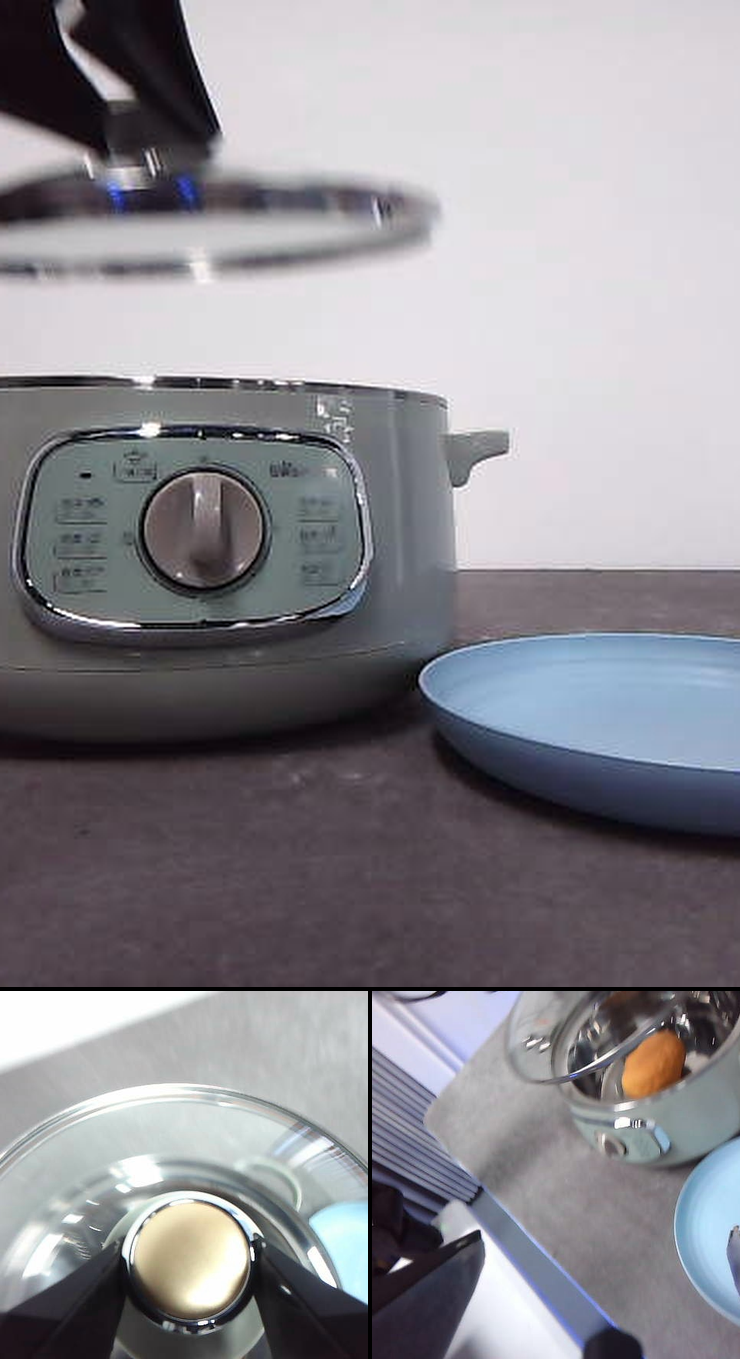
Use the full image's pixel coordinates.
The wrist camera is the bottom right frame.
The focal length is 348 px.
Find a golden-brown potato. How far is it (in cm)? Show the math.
Position in the image: (655, 1063)
Edges: (622, 1086), (683, 1046)
Span in pixels = √((683 − 622)² + (1086 − 1046)²) = 73 px
Physical span ≈ 8.4 cm
Distance from the camera = focal length × physical span ÷ span in pixels = 348 × 8.4 ÷ 73 = 40.0 cm
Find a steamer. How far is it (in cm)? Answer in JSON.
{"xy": [693, 1103], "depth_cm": 33.5}
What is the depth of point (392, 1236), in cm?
46.9
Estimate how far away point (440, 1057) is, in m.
1.35
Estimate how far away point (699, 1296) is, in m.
0.35
